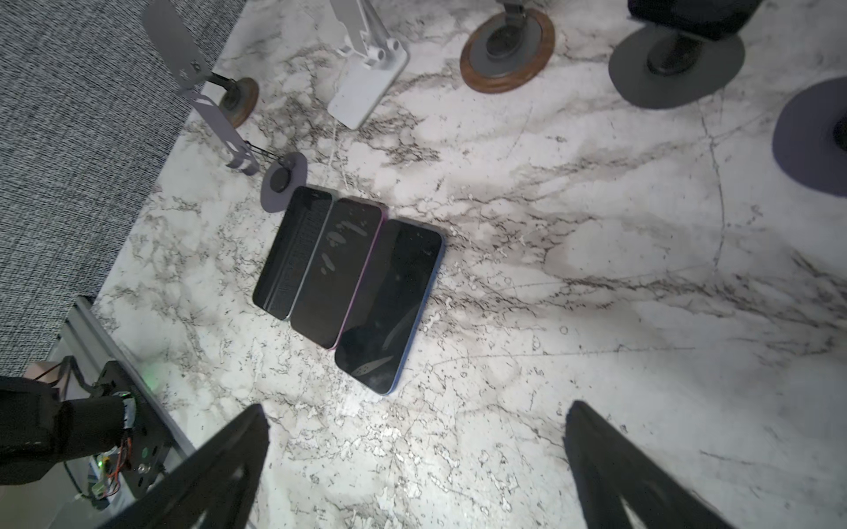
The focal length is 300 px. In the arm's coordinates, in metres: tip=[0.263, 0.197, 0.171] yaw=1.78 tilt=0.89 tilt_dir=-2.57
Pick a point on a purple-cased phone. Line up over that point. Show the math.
Purple-cased phone: at (351, 228)
Going straight down, the gripper lands at: (489, 389)
Gap right in the image ≈ -0.130 m
Gap up in the image ≈ 0.148 m
Image right, in the arm's axes = (cos(yaw), sin(yaw)) = (cos(1.78), sin(1.78)) = (-0.208, 0.978)
Image up, in the arm's axes = (-sin(yaw), cos(yaw)) = (-0.978, -0.208)
Move = gap right × image right + gap up × image up = -0.130 × (-0.208, 0.978) + 0.148 × (-0.978, -0.208) = (-0.118, -0.158) m
Goal = tip + move = (0.263, 0.197) + (-0.118, -0.158) = (0.145, 0.039) m
Length of the move = √((-0.118)² + (-0.158)²) = 0.197 m
Lined up already (within 0.02 m)? 0.197 ≥ 0.02, so no
